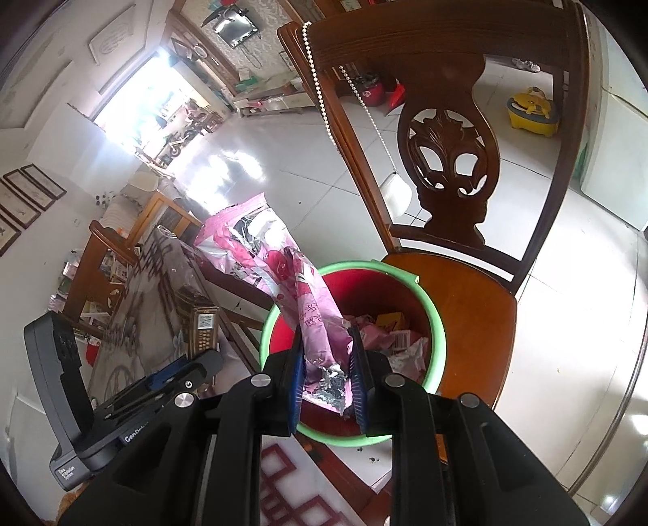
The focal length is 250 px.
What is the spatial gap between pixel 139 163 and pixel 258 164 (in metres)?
2.258

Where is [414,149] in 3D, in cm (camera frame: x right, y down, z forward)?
(14.3, -19.6, 34.0)

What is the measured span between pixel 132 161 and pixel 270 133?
225.9 cm

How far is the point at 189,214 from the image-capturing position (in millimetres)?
1883

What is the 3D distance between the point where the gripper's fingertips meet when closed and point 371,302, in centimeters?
28.3

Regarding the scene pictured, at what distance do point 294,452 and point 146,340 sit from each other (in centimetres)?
39.8

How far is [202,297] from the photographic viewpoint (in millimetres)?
398

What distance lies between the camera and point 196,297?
0.391 m

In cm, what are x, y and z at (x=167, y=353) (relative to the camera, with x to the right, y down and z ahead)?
(-26.9, 13.8, 34.9)

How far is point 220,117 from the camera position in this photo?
12.358 ft

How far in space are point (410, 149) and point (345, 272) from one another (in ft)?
0.732

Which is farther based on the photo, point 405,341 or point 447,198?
point 447,198

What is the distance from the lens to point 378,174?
133.2 cm

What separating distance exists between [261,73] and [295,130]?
1395 mm

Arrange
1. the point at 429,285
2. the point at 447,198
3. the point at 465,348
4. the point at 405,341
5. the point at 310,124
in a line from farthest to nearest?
the point at 310,124
the point at 429,285
the point at 465,348
the point at 447,198
the point at 405,341

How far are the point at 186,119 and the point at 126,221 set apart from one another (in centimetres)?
323.6

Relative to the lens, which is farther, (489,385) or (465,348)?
(465,348)

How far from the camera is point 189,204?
8.344 ft

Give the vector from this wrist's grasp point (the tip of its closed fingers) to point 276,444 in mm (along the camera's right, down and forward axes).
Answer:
(-52, 143, 84)

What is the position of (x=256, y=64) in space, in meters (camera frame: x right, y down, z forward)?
(-0.867, -2.671, 2.271)

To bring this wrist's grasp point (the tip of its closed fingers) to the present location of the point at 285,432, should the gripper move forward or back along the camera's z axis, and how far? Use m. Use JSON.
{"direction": "back", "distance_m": 0.064}

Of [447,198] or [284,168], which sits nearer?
[447,198]

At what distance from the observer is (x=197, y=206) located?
2408mm

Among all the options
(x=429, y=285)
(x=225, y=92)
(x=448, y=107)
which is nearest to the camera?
(x=448, y=107)

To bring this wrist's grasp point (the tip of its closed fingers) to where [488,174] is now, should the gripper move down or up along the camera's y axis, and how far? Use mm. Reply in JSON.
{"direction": "up", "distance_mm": 182}

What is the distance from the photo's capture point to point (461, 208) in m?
0.378

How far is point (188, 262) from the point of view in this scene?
1.609 ft
